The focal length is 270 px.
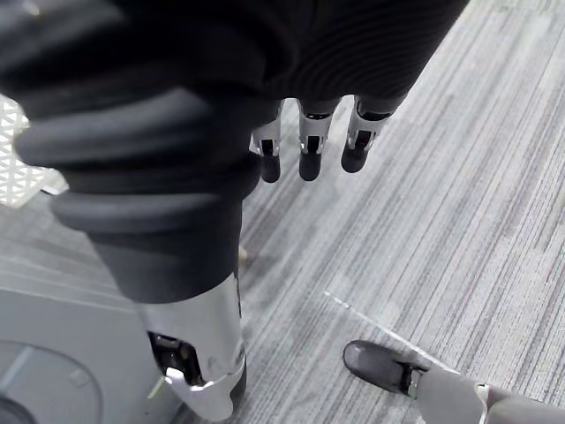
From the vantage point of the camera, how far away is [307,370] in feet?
1.748

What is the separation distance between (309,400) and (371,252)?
1.054 feet

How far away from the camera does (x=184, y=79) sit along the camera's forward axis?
3.9 centimetres

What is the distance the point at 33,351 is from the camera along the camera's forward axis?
250 mm

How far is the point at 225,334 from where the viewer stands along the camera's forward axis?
0.204 ft

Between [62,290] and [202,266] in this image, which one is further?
[62,290]

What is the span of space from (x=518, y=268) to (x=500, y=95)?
0.422 meters

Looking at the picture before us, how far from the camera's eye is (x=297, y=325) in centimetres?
56.9

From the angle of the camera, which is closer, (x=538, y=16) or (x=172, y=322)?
(x=172, y=322)

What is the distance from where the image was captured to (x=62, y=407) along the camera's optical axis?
0.302 m

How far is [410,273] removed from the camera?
1.803ft

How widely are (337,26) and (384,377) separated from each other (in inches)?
21.69

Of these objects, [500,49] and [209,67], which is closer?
[209,67]

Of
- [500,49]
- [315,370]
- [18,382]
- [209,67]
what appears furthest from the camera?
[500,49]

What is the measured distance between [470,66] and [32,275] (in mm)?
988

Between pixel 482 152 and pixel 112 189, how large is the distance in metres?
0.760

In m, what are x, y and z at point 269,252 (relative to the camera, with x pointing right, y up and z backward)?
(-0.012, -0.073, -0.652)

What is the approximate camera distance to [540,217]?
52.2cm

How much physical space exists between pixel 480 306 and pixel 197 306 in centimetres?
61.5

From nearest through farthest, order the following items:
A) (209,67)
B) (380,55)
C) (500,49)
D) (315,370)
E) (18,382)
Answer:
(209,67), (380,55), (18,382), (315,370), (500,49)

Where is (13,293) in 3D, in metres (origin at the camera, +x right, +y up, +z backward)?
(-0.243, -0.067, -0.246)

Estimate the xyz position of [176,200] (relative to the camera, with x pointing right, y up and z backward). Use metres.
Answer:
(-0.017, 0.004, -0.045)

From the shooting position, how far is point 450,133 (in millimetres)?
636
